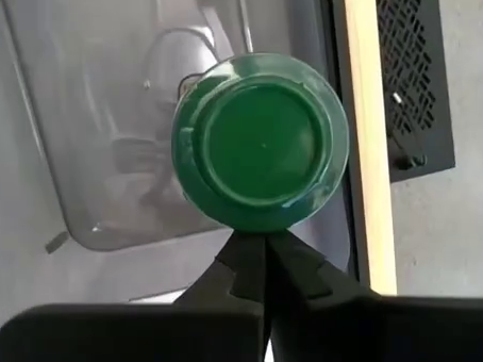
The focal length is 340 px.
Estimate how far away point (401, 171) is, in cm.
46.9
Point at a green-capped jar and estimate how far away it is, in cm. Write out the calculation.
Location: (261, 153)
Endpoints: (260, 53), (260, 232)
Size in pixels = 232 - 53 = 179 px
Physical size ≈ 4.6 cm
Depth = focal length × physical size / size in pixels = 340 × 4.6 / 179 = 8.7 cm
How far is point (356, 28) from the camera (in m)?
0.179
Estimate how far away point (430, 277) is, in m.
1.158
